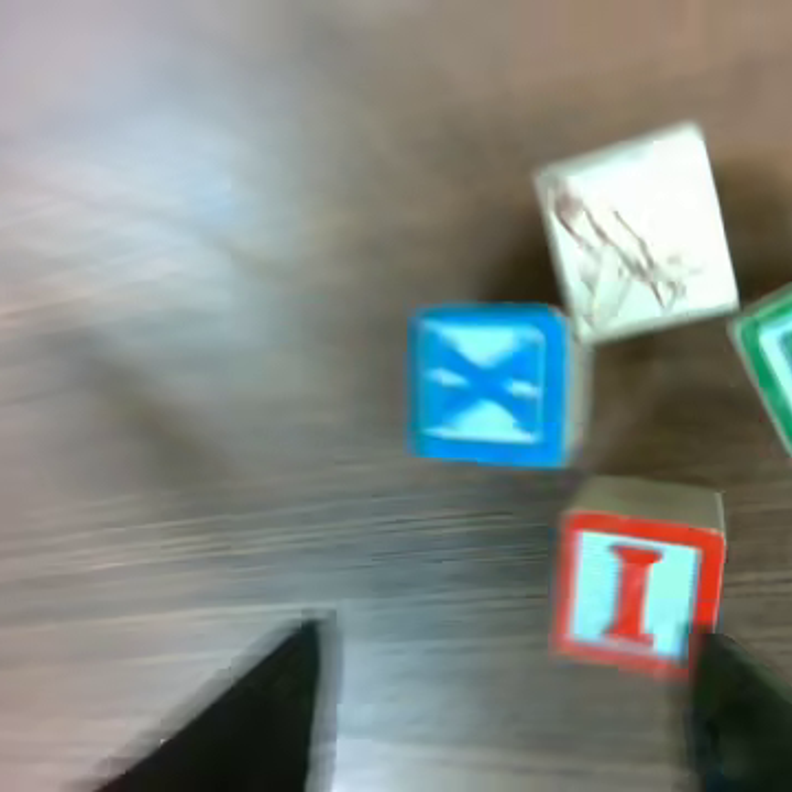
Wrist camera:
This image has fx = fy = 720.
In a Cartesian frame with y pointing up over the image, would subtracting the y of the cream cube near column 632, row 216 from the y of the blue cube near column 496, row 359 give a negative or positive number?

negative

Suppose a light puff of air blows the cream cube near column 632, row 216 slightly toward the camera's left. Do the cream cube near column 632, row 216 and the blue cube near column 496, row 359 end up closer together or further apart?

closer together

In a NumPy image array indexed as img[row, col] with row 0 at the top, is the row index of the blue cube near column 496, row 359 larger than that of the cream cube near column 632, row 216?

yes

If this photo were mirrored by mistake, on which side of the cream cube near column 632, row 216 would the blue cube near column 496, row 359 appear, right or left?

right

